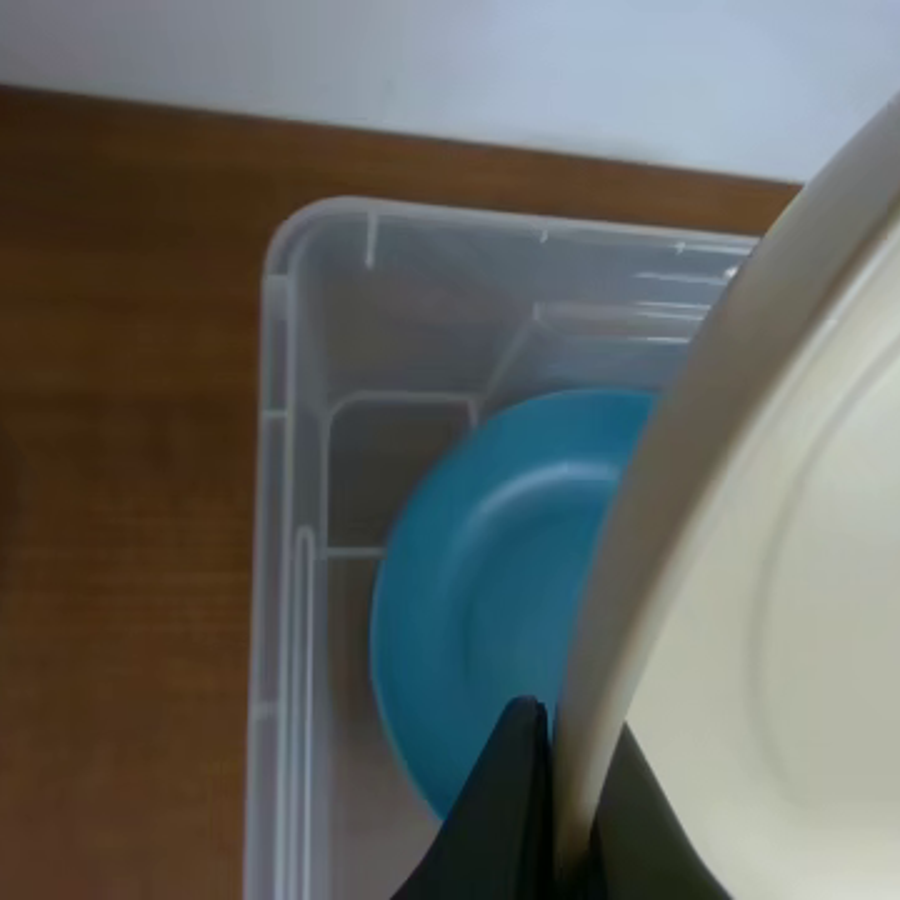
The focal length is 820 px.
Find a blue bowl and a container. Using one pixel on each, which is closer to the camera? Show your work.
Blue bowl: pixel (498, 526), depth ≈ 34.9 cm
Container: pixel (443, 311), depth ≈ 30.9 cm
Depths: 30.9 < 34.9
Answer: container
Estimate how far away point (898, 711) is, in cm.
13.4
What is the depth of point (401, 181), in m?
0.42
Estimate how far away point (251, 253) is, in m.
0.39
